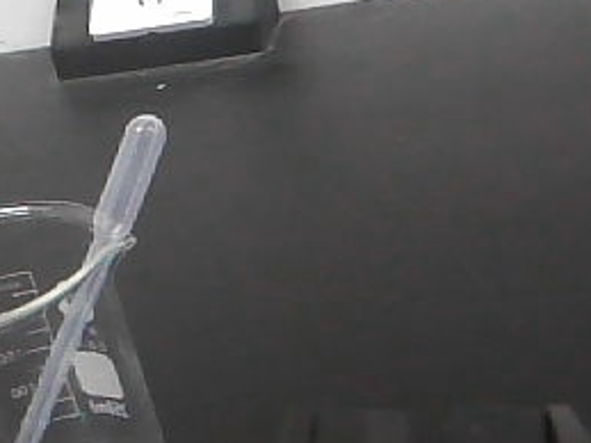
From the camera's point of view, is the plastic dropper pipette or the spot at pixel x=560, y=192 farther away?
spot at pixel x=560, y=192
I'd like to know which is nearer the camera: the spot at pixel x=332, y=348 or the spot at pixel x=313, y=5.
spot at pixel x=332, y=348
